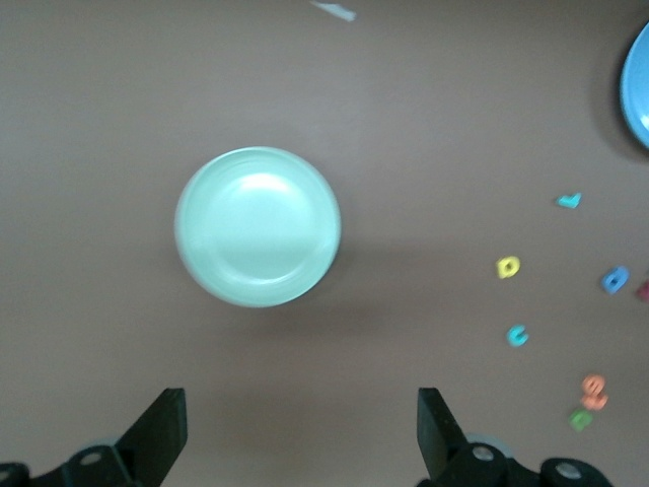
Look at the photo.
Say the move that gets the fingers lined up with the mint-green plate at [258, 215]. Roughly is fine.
Needs 8 cm left and 7 cm up to point at the mint-green plate.
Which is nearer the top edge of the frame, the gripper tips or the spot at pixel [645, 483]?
The gripper tips are nearer the top of the frame than the spot at pixel [645, 483].
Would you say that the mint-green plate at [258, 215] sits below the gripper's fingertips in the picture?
No.
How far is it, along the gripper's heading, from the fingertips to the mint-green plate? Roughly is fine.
35 cm or so.
